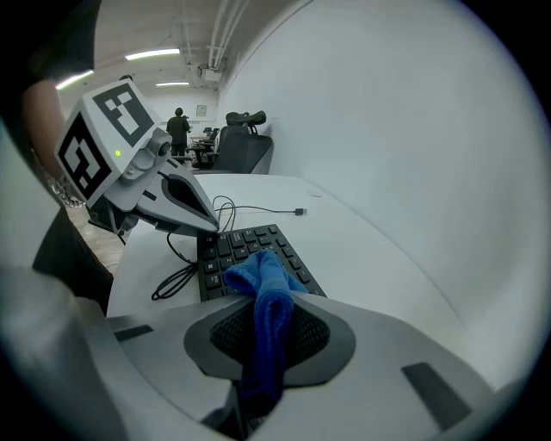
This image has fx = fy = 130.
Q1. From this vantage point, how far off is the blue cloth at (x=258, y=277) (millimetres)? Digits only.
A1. 103

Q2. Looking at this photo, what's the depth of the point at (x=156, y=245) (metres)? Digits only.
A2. 0.166

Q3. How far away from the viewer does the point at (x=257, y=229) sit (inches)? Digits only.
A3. 7.9

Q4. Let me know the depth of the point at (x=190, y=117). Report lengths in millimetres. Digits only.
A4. 3192

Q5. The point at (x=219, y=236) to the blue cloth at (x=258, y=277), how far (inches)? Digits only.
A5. 4.0

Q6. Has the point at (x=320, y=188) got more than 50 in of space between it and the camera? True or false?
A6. False.

